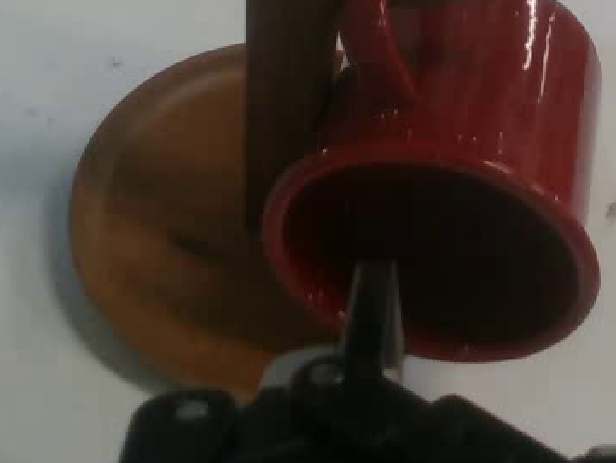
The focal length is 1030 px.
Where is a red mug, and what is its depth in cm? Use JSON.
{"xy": [471, 210], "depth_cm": 35.8}
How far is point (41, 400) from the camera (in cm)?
35.1
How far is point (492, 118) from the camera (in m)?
0.289
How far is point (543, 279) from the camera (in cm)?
32.1
